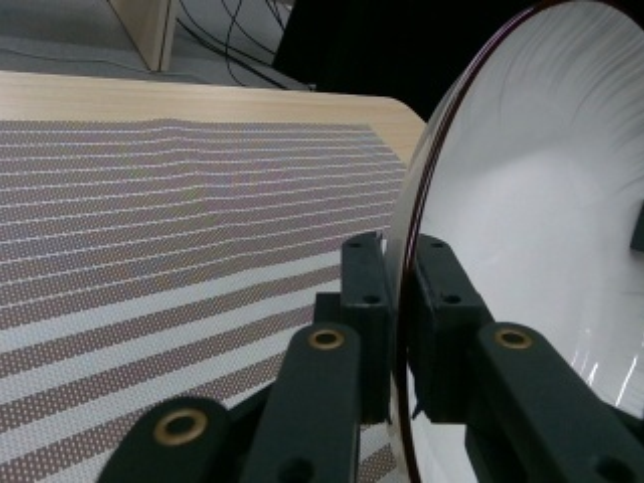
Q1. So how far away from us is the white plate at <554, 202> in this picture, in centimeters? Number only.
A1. 17.1

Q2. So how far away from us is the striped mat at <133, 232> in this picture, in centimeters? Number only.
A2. 26.5

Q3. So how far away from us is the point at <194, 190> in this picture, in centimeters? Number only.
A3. 30.6

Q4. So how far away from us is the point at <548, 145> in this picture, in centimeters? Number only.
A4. 16.3

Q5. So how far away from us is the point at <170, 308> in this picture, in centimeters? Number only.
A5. 23.8

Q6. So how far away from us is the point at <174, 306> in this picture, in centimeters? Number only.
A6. 24.0

